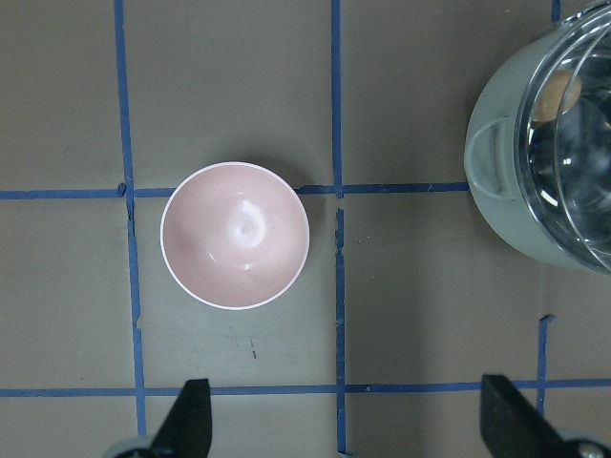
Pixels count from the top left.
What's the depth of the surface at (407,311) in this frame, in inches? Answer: 20.5
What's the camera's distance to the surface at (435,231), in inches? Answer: 20.1
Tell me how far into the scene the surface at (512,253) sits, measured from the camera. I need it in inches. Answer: 20.2
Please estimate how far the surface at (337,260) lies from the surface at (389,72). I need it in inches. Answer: 8.6
